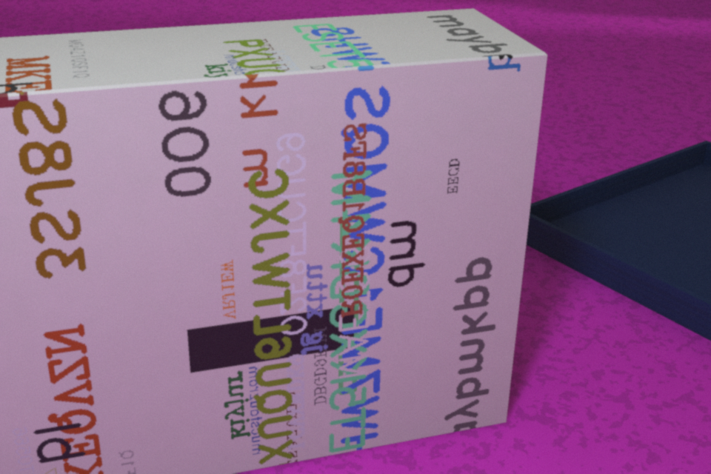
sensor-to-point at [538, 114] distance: 32.9 cm
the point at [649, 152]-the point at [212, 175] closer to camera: the point at [212, 175]
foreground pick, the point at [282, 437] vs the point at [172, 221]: the point at [172, 221]
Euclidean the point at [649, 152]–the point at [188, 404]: 42.1 cm
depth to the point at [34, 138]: 28.1 cm
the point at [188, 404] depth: 34.0 cm
